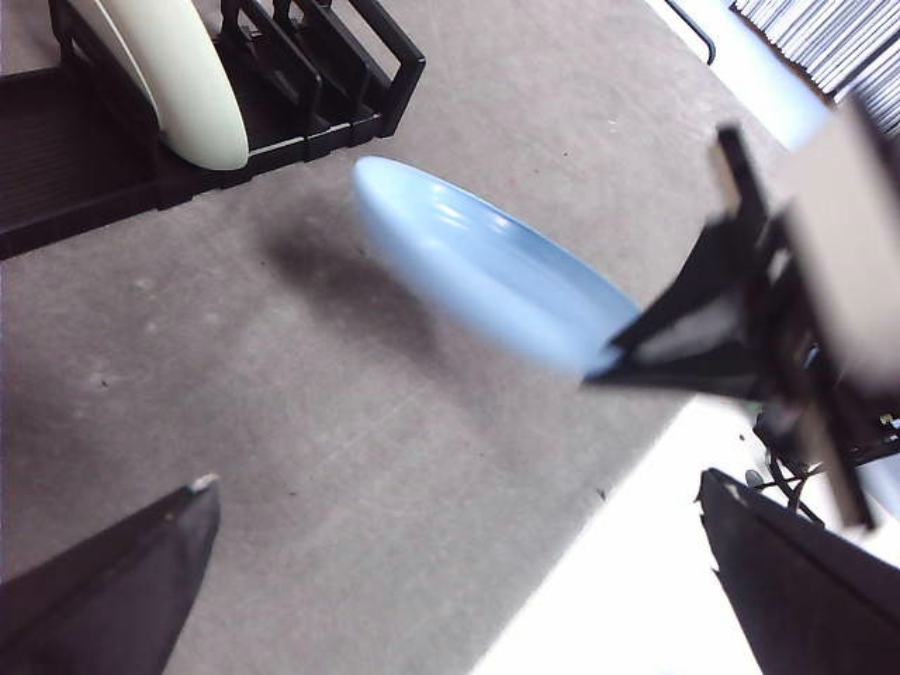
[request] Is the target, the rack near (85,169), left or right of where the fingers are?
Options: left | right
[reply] left
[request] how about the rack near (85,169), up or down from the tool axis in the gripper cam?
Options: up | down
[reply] up
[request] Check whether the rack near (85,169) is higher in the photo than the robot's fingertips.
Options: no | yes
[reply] yes
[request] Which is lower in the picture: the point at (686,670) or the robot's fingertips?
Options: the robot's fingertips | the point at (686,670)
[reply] the point at (686,670)
